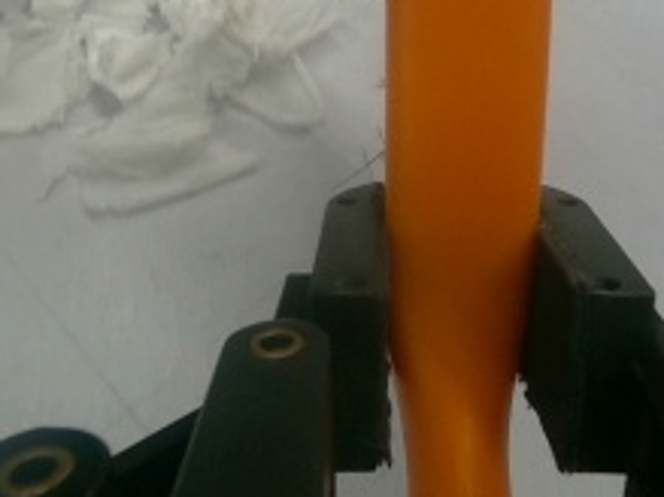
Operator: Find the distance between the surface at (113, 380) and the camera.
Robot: 17.8 centimeters, roughly.
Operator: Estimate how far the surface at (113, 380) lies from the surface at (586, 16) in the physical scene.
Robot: Best guess: 20.2 centimeters.
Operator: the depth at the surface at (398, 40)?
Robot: Depth: 8.4 centimeters.
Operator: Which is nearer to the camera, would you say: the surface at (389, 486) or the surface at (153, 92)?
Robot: The surface at (389, 486), it seems.
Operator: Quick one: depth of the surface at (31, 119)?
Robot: Close to 22.2 centimeters.
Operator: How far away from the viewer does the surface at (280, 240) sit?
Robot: Roughly 19.6 centimeters from the viewpoint.
